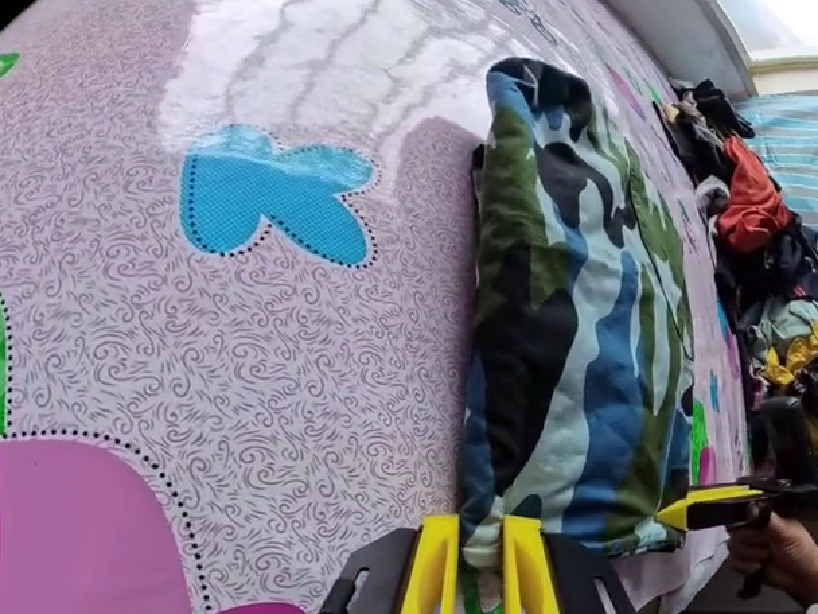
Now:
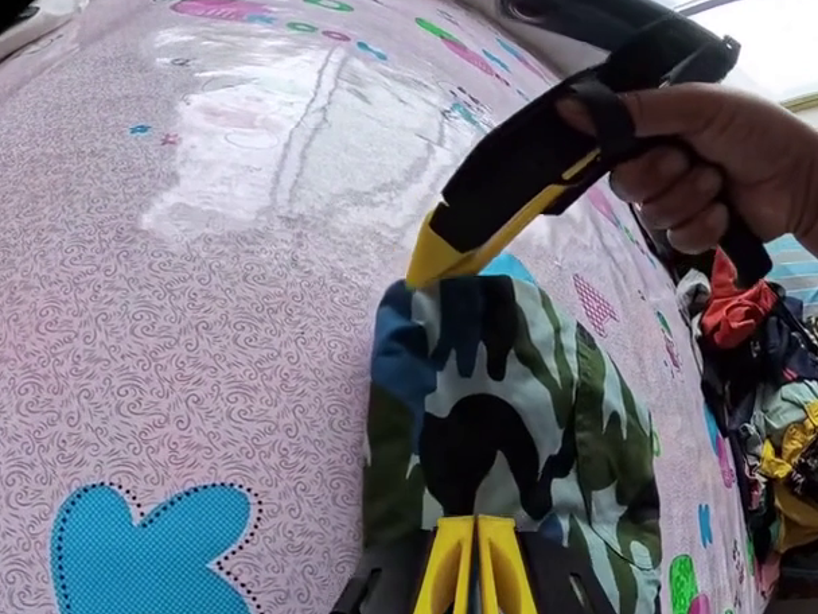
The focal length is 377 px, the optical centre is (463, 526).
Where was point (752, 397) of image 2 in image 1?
[761, 306]
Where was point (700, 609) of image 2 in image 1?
[709, 458]
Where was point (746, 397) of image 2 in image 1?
[755, 304]
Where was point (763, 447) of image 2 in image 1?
[768, 353]
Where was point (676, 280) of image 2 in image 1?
[695, 182]
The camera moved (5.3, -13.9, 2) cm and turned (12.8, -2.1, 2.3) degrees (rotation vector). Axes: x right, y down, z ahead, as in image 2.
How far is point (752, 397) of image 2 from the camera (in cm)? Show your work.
Same point in image 1: (761, 306)
Lens distortion: too large to triangulate
Estimated depth ≈ 96.8 cm
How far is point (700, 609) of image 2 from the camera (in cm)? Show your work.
Same point in image 1: (709, 458)
Lens distortion: too large to triangulate
Estimated depth ≈ 54.5 cm
